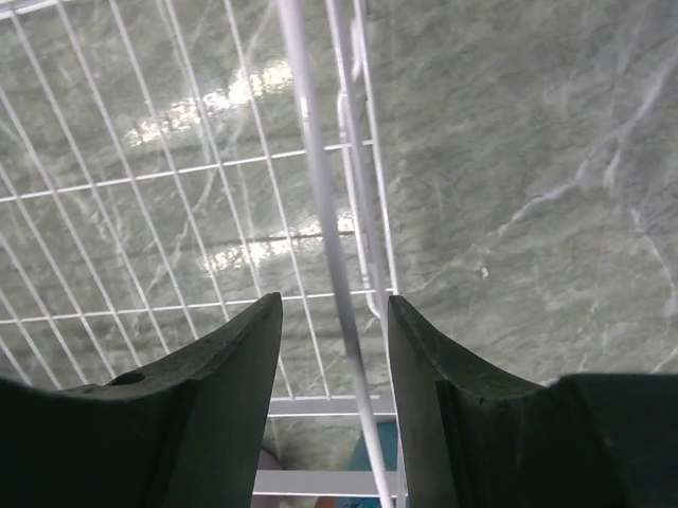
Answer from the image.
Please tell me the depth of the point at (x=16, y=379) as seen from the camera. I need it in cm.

roughly 39.3cm

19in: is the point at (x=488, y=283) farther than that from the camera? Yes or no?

no

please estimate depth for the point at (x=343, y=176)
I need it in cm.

roughly 25.4cm

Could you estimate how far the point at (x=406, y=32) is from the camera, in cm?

roughly 21.3cm

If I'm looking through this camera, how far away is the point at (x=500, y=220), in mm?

roughly 254mm

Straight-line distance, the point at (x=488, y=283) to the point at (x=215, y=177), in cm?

roughly 19.1cm

